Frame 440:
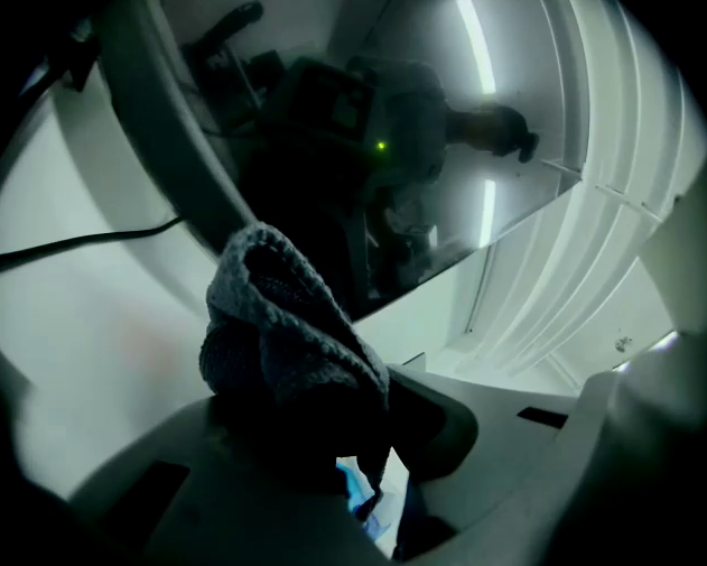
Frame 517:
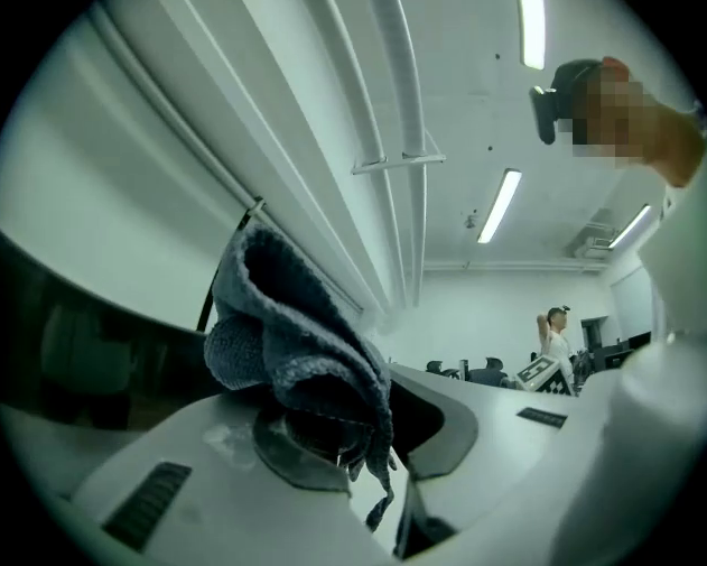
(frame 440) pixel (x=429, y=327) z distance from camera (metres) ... 1.12
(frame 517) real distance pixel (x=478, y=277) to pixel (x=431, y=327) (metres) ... 1.29
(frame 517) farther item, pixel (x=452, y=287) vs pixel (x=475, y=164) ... pixel (x=452, y=287)
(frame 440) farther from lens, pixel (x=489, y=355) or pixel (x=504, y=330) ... pixel (x=489, y=355)
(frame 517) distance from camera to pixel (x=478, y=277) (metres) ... 2.61
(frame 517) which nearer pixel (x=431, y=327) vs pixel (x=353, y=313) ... pixel (x=353, y=313)
